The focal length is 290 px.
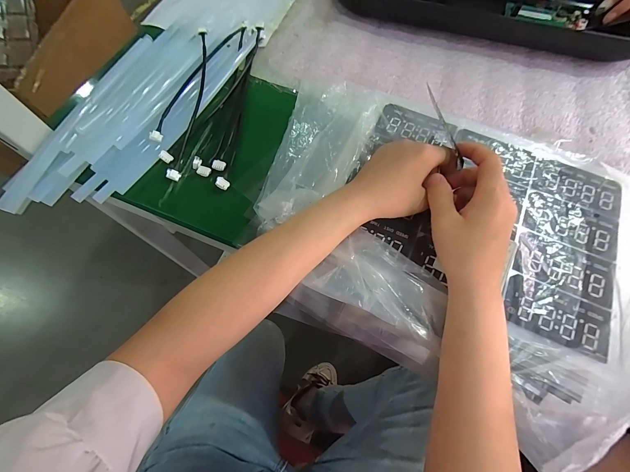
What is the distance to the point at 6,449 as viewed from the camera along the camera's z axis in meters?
0.16

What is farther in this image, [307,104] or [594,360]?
[307,104]

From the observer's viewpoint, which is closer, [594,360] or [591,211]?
[594,360]

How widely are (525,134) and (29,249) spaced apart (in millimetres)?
1452

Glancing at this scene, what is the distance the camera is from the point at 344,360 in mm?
948

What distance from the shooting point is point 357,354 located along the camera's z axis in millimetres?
942

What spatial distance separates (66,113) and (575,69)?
68.7 centimetres

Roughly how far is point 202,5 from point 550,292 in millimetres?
633

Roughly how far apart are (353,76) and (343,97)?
0.171ft

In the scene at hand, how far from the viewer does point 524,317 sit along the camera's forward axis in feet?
0.90

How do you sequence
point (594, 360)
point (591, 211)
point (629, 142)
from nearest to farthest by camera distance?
point (594, 360), point (591, 211), point (629, 142)

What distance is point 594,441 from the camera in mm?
217

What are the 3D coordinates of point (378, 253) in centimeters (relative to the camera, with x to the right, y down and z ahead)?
(6.4, 1.8, 29.5)

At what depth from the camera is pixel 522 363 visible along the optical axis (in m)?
0.27

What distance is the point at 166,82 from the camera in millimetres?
398

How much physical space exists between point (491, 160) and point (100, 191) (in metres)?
0.41

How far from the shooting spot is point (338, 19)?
0.45 metres

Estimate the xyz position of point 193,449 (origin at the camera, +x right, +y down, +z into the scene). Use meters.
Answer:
(-0.171, 0.301, 0.410)

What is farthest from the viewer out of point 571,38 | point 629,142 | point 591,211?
point 571,38

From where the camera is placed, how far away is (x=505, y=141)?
0.35 meters

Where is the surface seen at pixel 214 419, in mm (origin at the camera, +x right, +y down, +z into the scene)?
(-156, 284, 450)

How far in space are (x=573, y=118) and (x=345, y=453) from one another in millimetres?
560
